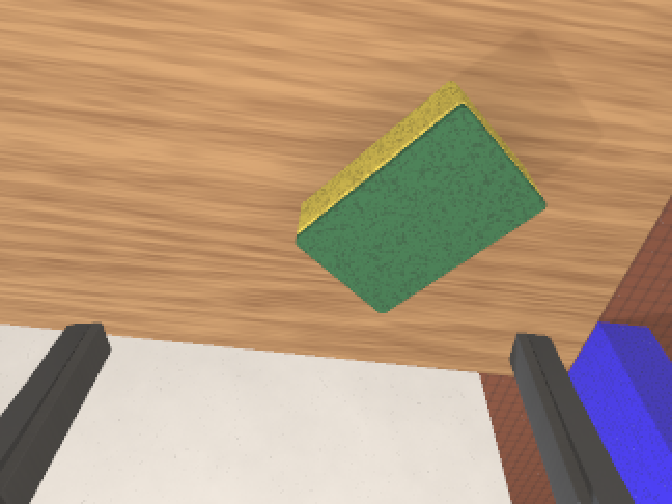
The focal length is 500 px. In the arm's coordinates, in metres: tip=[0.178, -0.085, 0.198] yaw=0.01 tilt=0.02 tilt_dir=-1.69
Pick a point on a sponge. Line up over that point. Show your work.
Sponge: pixel (417, 202)
Where the gripper would land: (334, 105)
Gap right in the picture: about 0.041 m
Gap up in the picture: about -0.031 m
Picture right, in the arm's axes = (cos(yaw), sin(yaw)) = (cos(0.01), sin(0.01)) = (1.000, 0.010)
Picture up, in the arm's axes = (-sin(yaw), cos(yaw)) = (-0.010, 1.000)
Move = gap right * picture right + gap up * picture up = 0.041 * (1.000, 0.010) + (-0.031) * (-0.010, 1.000) = (0.041, -0.031) m
New position = tip + move = (0.178, -0.085) + (0.041, -0.031) = (0.219, -0.116) m
Distance to move = sqrt(0.041^2 + (-0.031)^2) = 0.051 m
Lined up before moving (within 0.02 m)? 0.051 >= 0.02, so no
